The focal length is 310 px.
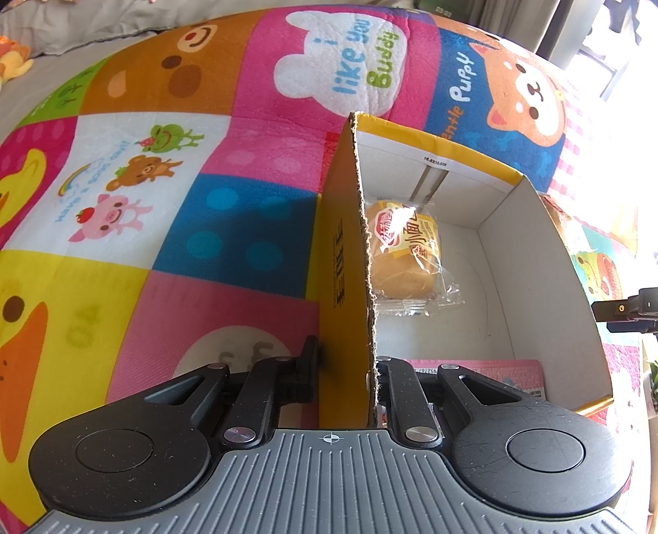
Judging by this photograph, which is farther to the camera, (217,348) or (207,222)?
(207,222)

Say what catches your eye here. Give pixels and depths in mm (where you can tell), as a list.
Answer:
- colourful cartoon play mat (230, 206): 207 mm
- wrapped bun (403, 255): 174 mm
- pink packet (494, 370)

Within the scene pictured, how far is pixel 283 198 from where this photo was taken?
22.3 cm

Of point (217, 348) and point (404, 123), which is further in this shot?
point (404, 123)

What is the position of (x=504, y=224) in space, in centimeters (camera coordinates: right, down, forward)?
(14.4, -4.2, 22.9)

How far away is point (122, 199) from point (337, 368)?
0.688 feet

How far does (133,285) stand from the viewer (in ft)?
0.515

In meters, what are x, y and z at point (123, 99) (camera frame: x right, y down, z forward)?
(-0.230, -0.190, 0.233)

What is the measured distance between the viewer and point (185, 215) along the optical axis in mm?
194

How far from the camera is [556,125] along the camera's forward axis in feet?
0.938

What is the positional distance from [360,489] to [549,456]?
0.135ft

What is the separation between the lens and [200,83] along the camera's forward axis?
24.5 cm

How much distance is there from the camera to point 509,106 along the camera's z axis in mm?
278

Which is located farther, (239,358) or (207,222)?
(207,222)

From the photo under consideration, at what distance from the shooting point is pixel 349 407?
0.100 metres

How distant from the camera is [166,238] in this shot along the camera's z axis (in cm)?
18.0

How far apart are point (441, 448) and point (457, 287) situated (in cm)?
18.0

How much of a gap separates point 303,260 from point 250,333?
60 millimetres
